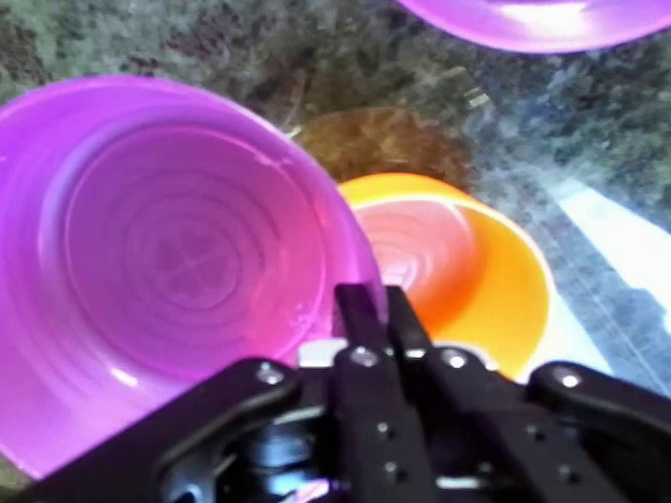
The real-world distance between pixel x=220, y=348 and the round purple plastic bowl near x=192, y=257 is approximately 30 mm.
Relative to the camera, the round purple plastic bowl near x=192, y=257 sits at a depth of 196 mm.
Measured from the camera, pixel x=518, y=456 is 96 mm away.
Between pixel x=279, y=447 and pixel x=29, y=143, the one closer to the camera is pixel x=279, y=447.
From pixel x=279, y=447 to pixel x=518, y=456 it is 43 mm.
